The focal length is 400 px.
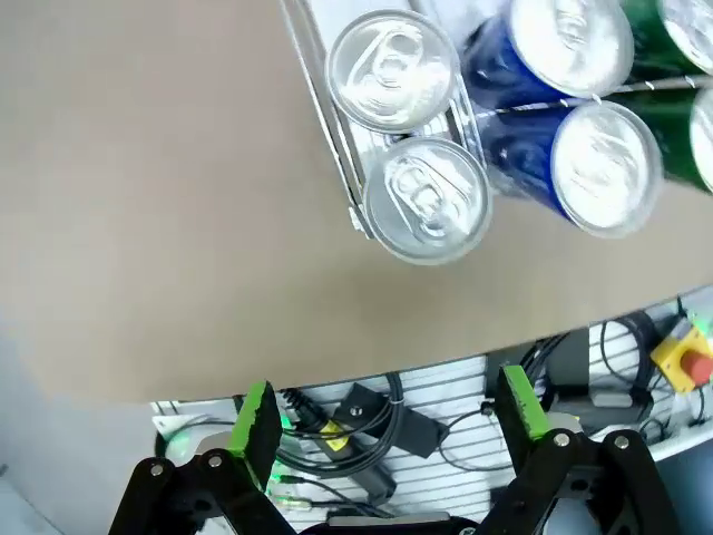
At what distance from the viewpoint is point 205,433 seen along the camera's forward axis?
54.4 cm

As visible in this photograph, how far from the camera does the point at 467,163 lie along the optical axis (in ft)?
0.483

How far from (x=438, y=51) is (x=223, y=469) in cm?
15.6

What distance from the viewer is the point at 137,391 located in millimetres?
375

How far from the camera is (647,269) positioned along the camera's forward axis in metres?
0.286

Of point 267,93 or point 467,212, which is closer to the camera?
point 467,212

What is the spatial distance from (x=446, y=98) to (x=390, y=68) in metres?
0.024

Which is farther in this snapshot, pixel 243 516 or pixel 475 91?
pixel 475 91

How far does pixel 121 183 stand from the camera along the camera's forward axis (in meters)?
0.293

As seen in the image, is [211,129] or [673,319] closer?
[211,129]

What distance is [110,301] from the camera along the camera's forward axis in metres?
0.336

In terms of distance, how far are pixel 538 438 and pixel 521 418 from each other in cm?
1.1

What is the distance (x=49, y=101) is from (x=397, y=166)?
35.4 cm

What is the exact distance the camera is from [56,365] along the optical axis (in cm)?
37.7

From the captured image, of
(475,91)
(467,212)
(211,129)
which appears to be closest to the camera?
(467,212)

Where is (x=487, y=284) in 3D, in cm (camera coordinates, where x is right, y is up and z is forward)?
(9.6, 0.1, 30.4)

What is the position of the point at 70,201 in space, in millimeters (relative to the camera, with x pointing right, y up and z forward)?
(-275, 80, 302)

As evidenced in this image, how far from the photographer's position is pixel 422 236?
159 millimetres

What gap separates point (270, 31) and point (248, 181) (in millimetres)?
114

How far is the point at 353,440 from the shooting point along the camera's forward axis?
53.4 centimetres

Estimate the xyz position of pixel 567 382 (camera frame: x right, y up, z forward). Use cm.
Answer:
(27.3, -13.0, 48.1)

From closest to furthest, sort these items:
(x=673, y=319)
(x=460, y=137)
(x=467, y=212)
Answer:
(x=467, y=212) < (x=460, y=137) < (x=673, y=319)

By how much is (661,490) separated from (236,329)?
1.057 ft
